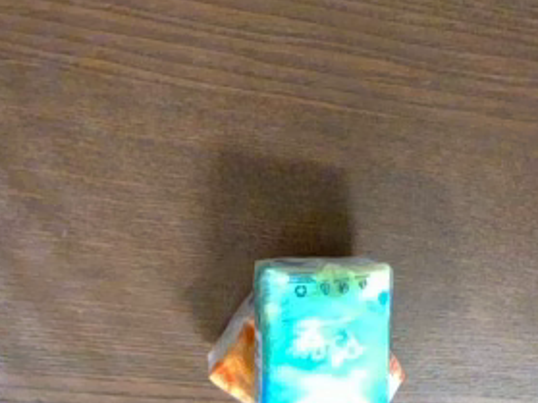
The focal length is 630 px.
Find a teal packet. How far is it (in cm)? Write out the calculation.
Pixel: (322, 295)
Opposite edges: (257, 361), (388, 361)
Apparent span = 388 - 257 = 131 px
Actual span ≈ 5.2 cm
Distance = focal length · actual span / apparent span = 630 · 5.2 / 131 = 25.0 cm
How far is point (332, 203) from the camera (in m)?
0.278
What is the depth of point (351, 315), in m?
0.241
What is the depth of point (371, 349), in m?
0.245
